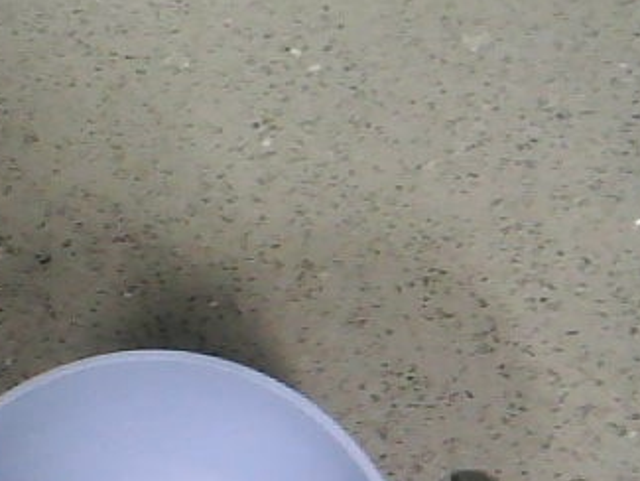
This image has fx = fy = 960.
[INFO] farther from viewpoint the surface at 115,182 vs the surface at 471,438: surface at 115,182
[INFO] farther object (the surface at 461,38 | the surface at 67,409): surface at 461,38
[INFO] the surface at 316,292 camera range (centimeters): 34.5
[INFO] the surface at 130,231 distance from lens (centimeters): 36.4
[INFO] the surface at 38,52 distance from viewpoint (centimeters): 40.0
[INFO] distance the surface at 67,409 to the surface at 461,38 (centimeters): 21.0
